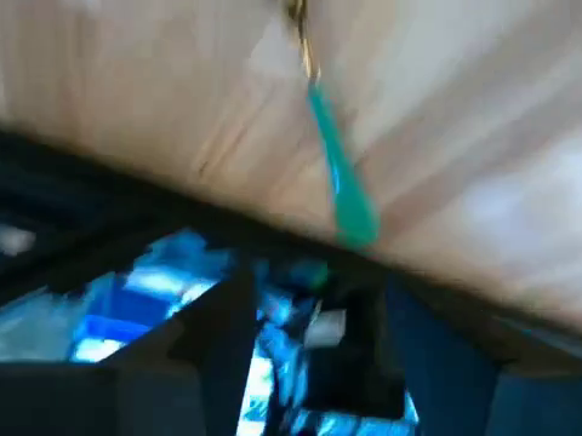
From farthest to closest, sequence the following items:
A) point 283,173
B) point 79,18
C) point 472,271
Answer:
1. point 472,271
2. point 283,173
3. point 79,18

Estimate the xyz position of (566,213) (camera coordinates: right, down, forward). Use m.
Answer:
(0.126, -0.002, 0.181)

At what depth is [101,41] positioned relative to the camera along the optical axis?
0.125m

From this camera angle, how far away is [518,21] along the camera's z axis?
0.347 feet

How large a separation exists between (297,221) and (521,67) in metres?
0.124

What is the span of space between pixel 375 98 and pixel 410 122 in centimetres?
1.7

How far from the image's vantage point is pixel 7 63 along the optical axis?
13.7cm

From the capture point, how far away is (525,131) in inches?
5.51

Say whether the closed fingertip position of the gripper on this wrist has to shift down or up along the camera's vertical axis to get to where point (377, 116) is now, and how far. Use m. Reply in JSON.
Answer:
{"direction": "up", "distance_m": 0.054}

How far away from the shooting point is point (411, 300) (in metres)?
0.088

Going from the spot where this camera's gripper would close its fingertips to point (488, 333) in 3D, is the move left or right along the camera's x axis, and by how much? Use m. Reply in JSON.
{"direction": "right", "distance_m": 0.025}

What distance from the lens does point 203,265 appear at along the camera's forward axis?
0.209 metres

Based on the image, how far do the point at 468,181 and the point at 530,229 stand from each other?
0.185 feet

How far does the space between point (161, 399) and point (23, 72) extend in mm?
147

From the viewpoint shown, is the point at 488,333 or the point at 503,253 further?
the point at 503,253

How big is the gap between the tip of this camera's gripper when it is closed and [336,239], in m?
0.117

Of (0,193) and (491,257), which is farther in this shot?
(491,257)

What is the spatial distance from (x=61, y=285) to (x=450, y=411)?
17.8 centimetres

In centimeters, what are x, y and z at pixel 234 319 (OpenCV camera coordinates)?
(-1.1, 1.9, 7.6)

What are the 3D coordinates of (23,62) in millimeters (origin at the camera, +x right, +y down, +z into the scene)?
(-94, -55, 137)

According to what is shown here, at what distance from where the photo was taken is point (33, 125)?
166mm

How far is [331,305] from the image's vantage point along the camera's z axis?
232mm

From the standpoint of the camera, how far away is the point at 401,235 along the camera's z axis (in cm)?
21.5

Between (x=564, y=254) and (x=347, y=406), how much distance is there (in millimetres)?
143

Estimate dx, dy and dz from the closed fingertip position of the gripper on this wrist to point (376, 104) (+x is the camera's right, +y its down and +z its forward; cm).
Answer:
(2.0, -5.7, 2.8)

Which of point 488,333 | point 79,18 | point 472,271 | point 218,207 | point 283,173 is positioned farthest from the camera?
point 472,271

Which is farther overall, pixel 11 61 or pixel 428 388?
pixel 11 61
